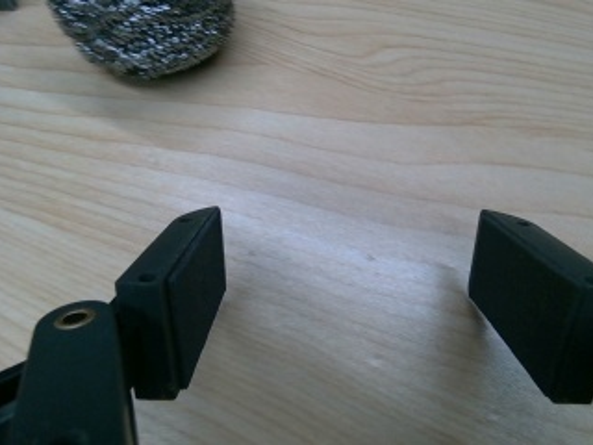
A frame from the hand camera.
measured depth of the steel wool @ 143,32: 12.5 centimetres
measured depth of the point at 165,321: 6.6 centimetres
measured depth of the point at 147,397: 7.0 centimetres
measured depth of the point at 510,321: 7.9 centimetres
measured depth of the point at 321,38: 16.1 centimetres
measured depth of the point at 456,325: 10.9 centimetres
